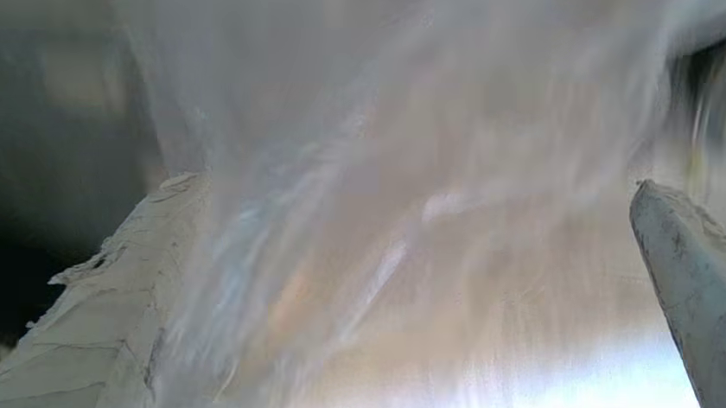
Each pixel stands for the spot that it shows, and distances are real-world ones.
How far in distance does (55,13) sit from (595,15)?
0.481m

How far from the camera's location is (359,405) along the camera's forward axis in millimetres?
711

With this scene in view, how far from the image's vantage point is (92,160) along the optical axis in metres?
0.531

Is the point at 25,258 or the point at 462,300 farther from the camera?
the point at 462,300

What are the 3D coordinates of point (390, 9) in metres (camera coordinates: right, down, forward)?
(0.024, -0.173, 0.509)

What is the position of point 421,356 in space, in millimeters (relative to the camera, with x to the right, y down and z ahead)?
(72, 190, 687)

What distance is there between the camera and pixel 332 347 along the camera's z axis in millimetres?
662

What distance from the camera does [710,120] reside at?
1.756ft

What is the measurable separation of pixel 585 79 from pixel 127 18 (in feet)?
1.412

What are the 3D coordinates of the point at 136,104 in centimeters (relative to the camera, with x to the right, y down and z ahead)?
(-20.4, -8.9, 51.5)

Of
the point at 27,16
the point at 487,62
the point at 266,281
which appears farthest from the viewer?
the point at 266,281

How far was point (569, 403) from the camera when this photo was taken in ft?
2.521

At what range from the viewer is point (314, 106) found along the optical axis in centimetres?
53.7

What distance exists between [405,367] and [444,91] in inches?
13.66

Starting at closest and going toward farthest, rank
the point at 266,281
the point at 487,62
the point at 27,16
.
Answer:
1. the point at 27,16
2. the point at 487,62
3. the point at 266,281

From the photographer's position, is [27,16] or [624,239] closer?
[27,16]

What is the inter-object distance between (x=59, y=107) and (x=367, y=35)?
0.282 meters

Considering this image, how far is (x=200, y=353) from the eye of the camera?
0.645 m

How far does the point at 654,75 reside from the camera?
57.0 cm

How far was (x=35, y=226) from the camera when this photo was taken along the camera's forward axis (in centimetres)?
55.2

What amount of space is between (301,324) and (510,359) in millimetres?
278

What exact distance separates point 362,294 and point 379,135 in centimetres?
18.8

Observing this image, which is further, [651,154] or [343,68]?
[651,154]
